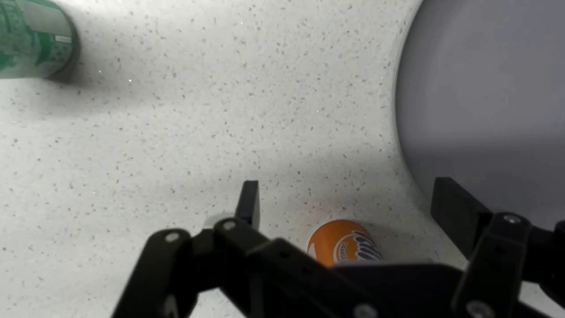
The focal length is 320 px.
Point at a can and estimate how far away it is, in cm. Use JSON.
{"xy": [342, 243], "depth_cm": 23.6}
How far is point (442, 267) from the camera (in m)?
0.098
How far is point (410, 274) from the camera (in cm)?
9.4
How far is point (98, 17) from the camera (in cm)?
23.0
